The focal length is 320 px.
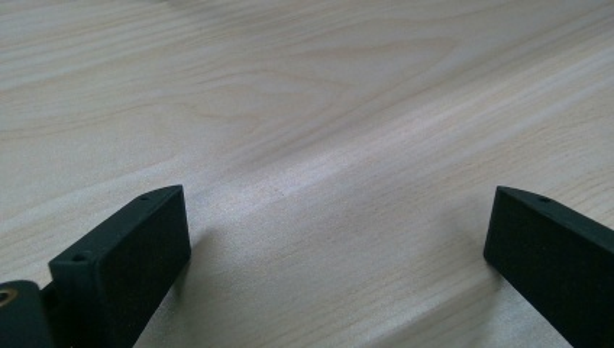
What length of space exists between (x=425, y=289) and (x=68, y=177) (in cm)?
15.0

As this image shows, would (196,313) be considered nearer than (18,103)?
Yes

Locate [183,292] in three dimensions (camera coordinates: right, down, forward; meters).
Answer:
(-0.043, 0.041, 0.109)

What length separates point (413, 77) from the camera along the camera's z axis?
160mm

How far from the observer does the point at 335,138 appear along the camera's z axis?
0.14 m

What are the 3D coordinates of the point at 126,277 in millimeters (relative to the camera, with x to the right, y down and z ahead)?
(-39, 22, 67)

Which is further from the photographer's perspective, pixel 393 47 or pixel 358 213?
pixel 393 47

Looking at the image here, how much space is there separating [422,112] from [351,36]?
2.41 inches

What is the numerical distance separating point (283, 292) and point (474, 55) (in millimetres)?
155

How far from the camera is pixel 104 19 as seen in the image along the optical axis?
18.6cm

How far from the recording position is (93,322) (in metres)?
0.06

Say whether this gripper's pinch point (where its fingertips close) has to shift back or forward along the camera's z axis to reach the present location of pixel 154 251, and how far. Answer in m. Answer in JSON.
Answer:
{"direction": "back", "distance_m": 0.037}

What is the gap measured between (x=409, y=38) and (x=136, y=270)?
0.561 feet

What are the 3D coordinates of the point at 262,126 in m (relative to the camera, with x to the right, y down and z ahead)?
(-0.020, -0.022, 0.145)

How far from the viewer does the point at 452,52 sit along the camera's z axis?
16.9cm

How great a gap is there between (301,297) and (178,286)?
4.3 cm

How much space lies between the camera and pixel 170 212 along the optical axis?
8.3cm

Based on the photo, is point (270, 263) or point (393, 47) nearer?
point (270, 263)

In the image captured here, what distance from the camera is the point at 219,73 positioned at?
164 mm

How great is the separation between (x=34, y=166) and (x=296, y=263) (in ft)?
0.41

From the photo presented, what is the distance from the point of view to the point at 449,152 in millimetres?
138

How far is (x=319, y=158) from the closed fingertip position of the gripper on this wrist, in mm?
28

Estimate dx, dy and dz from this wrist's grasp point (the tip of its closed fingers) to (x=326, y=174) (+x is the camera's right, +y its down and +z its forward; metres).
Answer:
(-0.001, -0.007, 0.020)

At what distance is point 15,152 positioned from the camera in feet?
0.46

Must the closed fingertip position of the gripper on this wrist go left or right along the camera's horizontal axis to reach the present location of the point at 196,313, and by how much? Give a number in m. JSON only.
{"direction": "left", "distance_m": 0.048}
